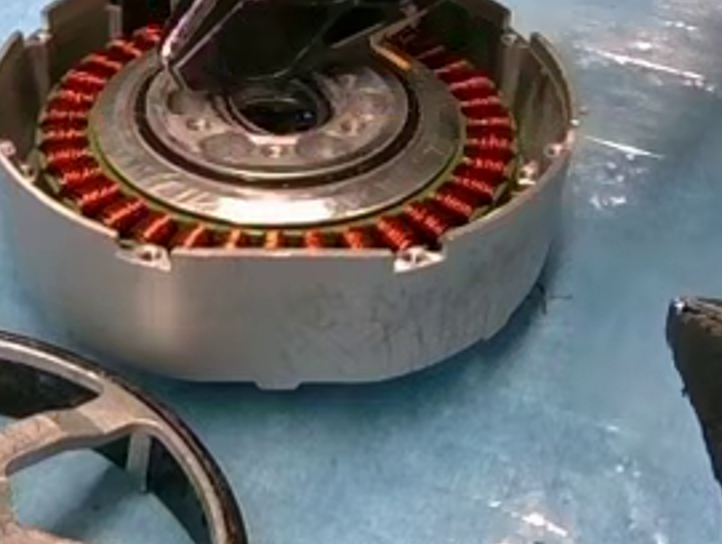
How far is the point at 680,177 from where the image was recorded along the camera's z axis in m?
0.200

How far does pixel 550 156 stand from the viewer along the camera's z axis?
0.499 feet

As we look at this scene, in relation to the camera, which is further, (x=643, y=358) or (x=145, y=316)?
(x=643, y=358)

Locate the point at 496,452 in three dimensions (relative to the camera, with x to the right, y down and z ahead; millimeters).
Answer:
(18, 25, 150)

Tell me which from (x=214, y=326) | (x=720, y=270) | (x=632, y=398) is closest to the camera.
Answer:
(x=214, y=326)

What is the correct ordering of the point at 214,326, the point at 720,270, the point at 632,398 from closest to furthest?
the point at 214,326
the point at 632,398
the point at 720,270

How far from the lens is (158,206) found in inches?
5.76

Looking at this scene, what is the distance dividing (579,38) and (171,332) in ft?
0.441

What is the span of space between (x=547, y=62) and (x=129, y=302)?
75 mm

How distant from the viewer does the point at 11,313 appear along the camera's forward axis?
0.164 metres

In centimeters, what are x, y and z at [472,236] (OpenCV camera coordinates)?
(1.4, -0.5, 13.4)

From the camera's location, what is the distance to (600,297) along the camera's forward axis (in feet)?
0.571

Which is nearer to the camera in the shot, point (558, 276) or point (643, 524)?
point (643, 524)

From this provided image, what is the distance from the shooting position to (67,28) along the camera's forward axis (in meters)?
0.172

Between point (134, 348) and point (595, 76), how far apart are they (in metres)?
0.125

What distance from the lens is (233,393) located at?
0.153 m

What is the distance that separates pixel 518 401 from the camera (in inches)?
6.17

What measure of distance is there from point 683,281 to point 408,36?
0.061 m

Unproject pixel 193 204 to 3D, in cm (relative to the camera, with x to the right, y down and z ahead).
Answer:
(-2.3, -0.9, 14.5)

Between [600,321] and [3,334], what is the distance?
9.1cm

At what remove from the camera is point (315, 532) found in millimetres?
138

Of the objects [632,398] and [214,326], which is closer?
[214,326]

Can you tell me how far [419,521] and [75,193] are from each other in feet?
0.212
